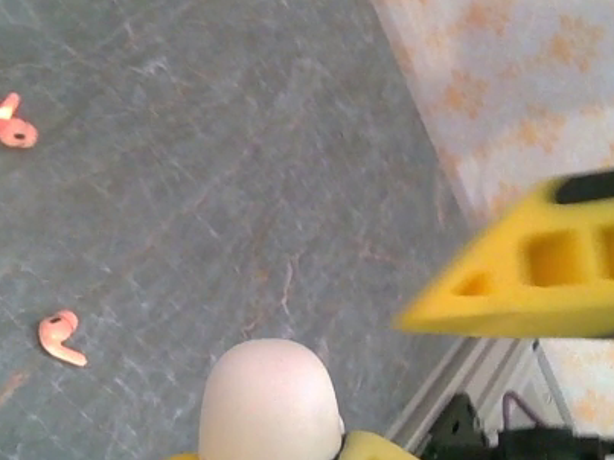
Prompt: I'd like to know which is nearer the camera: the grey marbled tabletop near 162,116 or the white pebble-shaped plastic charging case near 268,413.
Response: white pebble-shaped plastic charging case

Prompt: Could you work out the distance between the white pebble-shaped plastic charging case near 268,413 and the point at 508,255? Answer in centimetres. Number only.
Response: 6.0

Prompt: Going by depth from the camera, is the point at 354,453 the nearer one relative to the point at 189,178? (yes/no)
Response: yes

